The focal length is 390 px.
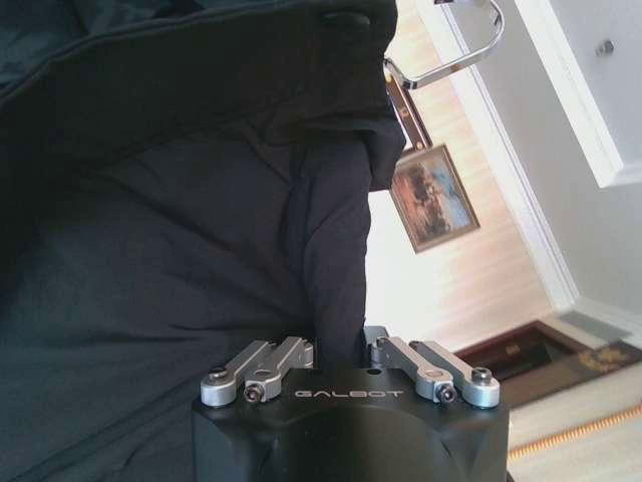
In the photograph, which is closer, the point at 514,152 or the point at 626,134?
the point at 626,134

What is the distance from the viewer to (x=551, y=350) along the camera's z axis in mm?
3196

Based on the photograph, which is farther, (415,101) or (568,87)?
(415,101)

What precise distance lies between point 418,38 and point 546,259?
2290mm

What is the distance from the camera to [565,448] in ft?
6.273

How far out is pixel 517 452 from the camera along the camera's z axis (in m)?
1.971

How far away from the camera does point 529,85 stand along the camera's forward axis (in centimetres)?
276.8

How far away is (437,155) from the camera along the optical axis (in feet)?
11.593

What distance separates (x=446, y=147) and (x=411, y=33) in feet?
3.534

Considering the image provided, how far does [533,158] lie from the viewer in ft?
10.404

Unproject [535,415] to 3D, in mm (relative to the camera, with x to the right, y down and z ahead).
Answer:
(1265, 992, 2251)

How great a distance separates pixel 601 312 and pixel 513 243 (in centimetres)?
85.3

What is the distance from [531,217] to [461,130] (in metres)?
0.993

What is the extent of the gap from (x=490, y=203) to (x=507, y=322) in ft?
3.589

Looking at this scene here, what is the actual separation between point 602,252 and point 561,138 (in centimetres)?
88.6

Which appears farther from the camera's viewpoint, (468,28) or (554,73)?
(468,28)

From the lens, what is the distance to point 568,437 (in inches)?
77.63

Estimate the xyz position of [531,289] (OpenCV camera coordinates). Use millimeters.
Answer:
(1927, 412, 3505)

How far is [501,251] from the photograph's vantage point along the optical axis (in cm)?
352.1

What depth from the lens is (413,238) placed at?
11.795 feet

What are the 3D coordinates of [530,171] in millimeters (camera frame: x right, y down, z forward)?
(1809, -616, 3304)
